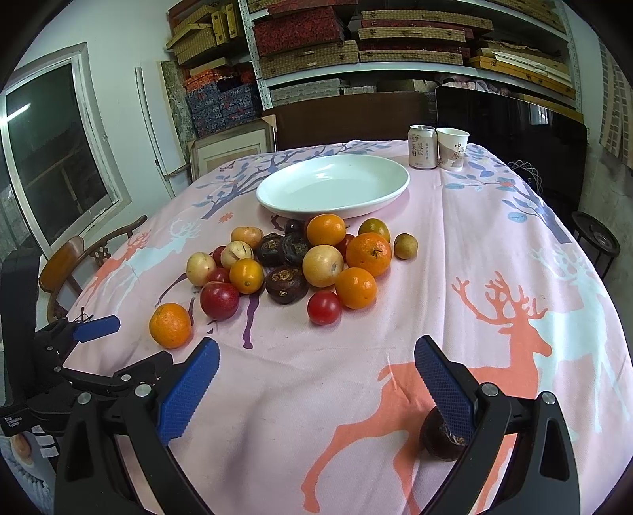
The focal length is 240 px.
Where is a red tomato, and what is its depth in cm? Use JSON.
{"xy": [324, 304], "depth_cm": 20.2}
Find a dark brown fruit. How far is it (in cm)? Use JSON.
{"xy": [287, 285], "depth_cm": 23.2}
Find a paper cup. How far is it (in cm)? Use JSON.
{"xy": [451, 140], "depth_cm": 37.9}
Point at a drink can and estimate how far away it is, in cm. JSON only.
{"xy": [423, 138], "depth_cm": 40.7}
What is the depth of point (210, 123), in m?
1.322
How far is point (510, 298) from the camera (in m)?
0.182
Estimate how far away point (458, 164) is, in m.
0.413
